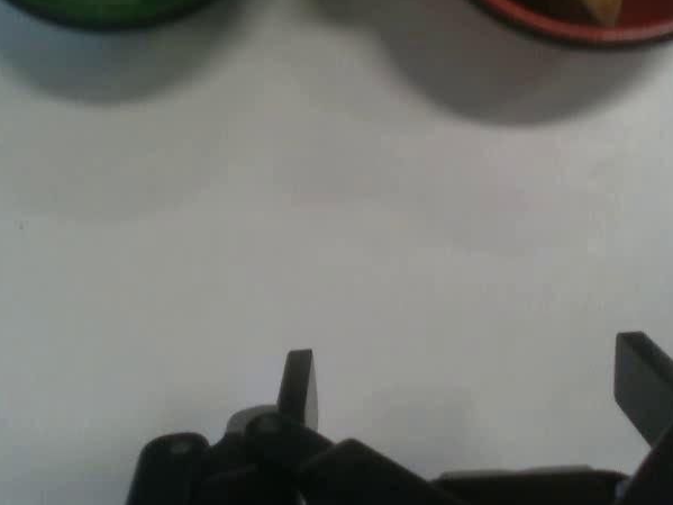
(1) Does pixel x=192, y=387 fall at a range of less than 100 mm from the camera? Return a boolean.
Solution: false
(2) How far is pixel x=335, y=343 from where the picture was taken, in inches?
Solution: It's 12.5 in away.
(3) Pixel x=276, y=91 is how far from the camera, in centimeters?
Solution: That's 32.1 cm.
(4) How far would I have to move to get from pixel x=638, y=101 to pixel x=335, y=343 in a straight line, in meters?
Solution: Around 0.177 m, point to point.
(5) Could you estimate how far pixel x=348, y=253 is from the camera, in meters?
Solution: Pixel x=348, y=253 sits about 0.318 m away.
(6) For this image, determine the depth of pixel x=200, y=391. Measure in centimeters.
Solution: Close to 32.0 cm.
